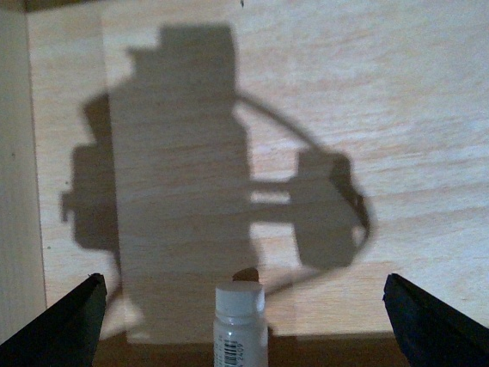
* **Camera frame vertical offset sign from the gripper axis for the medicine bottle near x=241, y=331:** down
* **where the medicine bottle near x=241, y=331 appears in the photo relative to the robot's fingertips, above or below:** below
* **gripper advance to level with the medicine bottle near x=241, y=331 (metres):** 0.045
